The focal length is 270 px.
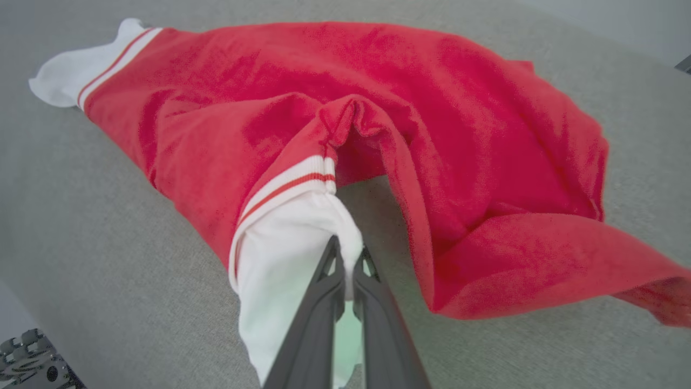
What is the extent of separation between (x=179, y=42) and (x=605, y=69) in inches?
13.83

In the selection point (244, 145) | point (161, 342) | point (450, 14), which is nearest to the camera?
point (244, 145)

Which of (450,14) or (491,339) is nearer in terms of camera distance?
(491,339)

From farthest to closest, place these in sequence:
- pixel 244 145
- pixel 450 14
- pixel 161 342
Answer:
pixel 450 14 > pixel 161 342 > pixel 244 145

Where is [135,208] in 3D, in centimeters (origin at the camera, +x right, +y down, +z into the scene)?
(-17.1, 1.3, 21.5)

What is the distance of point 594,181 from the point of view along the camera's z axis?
0.481 feet

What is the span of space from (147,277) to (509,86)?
0.928 ft

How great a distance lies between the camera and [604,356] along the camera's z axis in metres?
0.15

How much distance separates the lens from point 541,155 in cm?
15.7

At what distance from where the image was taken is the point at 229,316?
0.607 feet

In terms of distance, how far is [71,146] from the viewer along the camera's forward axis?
0.24 meters

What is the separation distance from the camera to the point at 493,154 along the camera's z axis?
6.26 inches

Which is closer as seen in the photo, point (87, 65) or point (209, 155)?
point (209, 155)

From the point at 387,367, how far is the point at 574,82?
27.1 centimetres

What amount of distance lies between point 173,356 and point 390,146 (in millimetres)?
211

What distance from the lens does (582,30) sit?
0.23 m

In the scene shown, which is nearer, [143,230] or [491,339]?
[491,339]

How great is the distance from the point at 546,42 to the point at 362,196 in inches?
8.57

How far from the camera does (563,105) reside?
0.15 metres

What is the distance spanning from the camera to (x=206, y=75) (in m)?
0.20

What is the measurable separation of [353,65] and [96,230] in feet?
0.81

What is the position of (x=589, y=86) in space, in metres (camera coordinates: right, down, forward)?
(0.201, -0.088, 0.210)

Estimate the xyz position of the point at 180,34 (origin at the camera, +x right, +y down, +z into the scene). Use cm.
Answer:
(-13.5, -13.0, 21.5)
